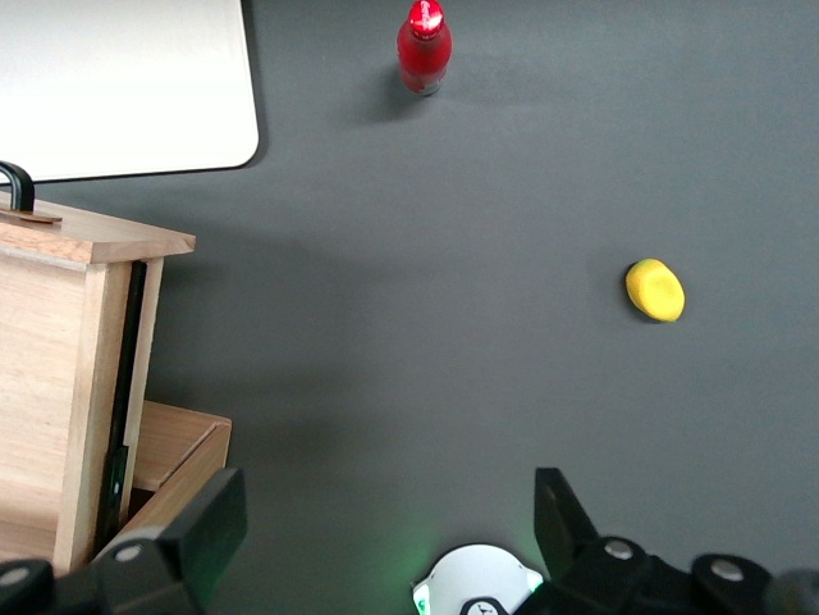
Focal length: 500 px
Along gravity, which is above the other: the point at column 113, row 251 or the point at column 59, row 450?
point at column 113, row 251
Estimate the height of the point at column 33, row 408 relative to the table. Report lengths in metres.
0.201
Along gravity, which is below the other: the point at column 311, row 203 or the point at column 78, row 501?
point at column 311, row 203
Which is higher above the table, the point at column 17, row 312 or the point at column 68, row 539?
point at column 68, row 539
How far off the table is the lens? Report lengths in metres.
0.616
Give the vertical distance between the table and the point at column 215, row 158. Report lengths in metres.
0.000
